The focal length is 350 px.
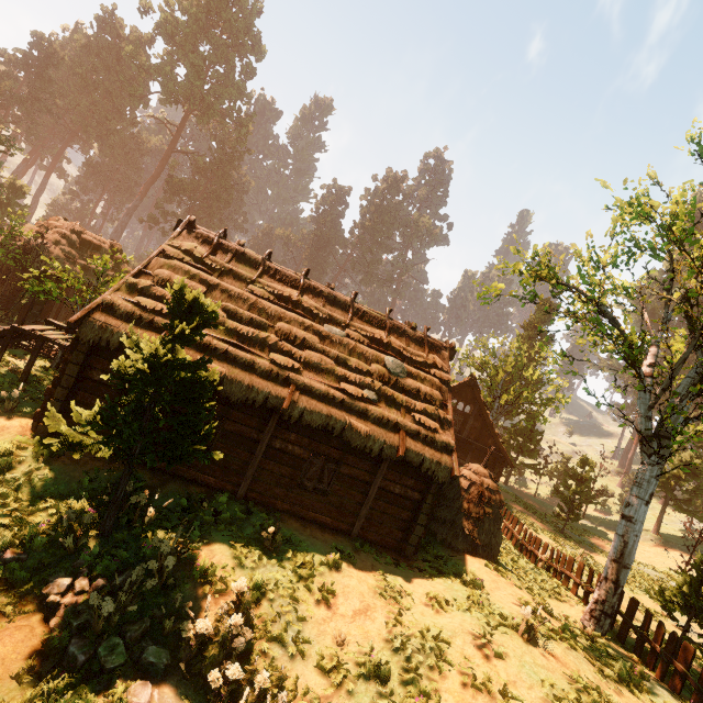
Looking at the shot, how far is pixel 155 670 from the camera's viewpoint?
6215 millimetres

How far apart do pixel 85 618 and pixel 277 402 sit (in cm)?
608

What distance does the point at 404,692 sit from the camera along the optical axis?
689 centimetres

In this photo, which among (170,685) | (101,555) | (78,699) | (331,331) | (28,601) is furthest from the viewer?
(331,331)

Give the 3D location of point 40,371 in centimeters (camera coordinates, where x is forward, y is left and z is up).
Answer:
(1395, 1236, -81)

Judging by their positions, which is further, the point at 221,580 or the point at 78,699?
the point at 221,580

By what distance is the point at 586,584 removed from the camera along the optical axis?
12.9 m

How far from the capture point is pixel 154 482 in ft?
34.1

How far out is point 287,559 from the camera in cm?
955

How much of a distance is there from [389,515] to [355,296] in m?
8.82

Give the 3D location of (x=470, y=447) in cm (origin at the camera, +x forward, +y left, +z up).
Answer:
(2506, -850, -685)

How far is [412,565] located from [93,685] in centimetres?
859

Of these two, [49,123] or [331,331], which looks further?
[49,123]

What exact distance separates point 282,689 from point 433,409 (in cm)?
901

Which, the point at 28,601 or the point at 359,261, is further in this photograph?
the point at 359,261

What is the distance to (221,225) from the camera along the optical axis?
6084cm

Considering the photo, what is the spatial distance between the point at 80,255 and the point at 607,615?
3176 centimetres

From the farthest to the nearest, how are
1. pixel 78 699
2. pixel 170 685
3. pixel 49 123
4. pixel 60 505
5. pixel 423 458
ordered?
pixel 49 123, pixel 423 458, pixel 60 505, pixel 170 685, pixel 78 699

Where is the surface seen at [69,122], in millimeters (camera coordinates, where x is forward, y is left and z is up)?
(58688, 47042, 38239)

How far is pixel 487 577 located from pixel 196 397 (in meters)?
10.7

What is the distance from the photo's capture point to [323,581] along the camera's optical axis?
917cm

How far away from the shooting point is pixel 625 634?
10.9 m

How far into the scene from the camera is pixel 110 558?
7.71 metres
